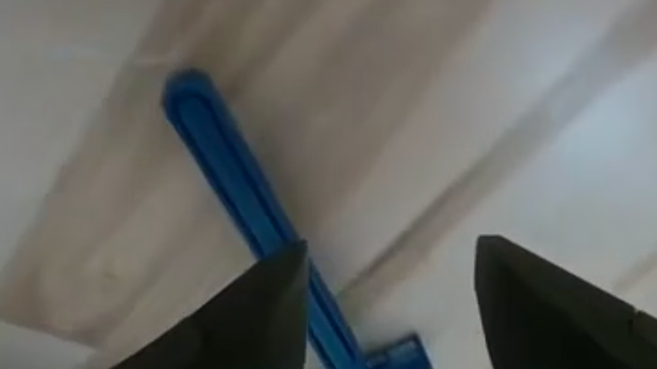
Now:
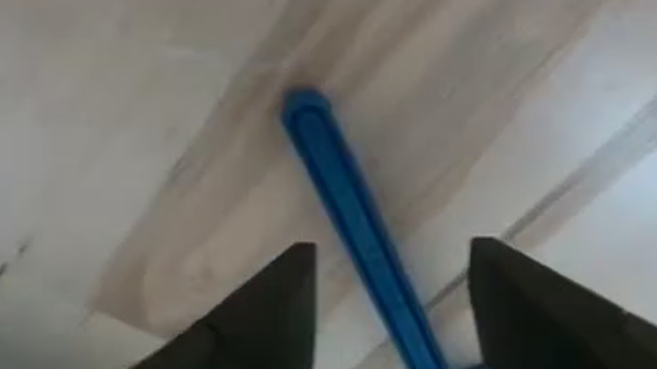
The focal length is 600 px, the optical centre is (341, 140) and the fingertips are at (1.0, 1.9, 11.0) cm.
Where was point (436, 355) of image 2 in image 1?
[346, 339]
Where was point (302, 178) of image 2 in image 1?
[194, 171]
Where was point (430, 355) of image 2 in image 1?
[340, 340]
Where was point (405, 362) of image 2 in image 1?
[313, 347]
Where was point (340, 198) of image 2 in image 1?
[233, 188]
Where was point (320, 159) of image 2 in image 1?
[207, 149]
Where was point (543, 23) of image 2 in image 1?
[444, 4]
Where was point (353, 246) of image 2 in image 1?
[255, 239]
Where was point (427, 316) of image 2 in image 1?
[338, 304]
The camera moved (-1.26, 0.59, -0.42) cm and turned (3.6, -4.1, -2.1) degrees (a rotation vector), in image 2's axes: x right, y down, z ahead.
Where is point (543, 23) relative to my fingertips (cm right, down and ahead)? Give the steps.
Same point in image 1: (444, 4)
Lens distortion: small
Without the rotation = (444, 4) rotated by (-3.6, 4.1, 2.1) degrees = (492, 46)
Shift in x = 492 − 543 = -51 px
Pixels from centre = 492 − 341 = 151 px
Depth = (focal length × move right − pixels from centre × move ahead) / shift = (600 × (-1.26) − 151 × (-0.42)) / (-51) = (-756 − (-63.42)) / (-51) = -692.58 / (-51) = 13.6 cm
Right of the camera = (x − centre x) × depth / focal length = (543 − 341) × 13.6 / 600 = 4.6 cm
Down from the camera = (y − centre y) × depth / focal length = (23 − 140) × 13.6 / 600 = -2.7 cm
From the fingertips = (right, down, depth) − fingertips = (4.6, -2.7, 13.6) − (1.0, 1.9, 11.0) = (3.6, -4.6, 2.6) cm
Is that point where the fingertips would close? no
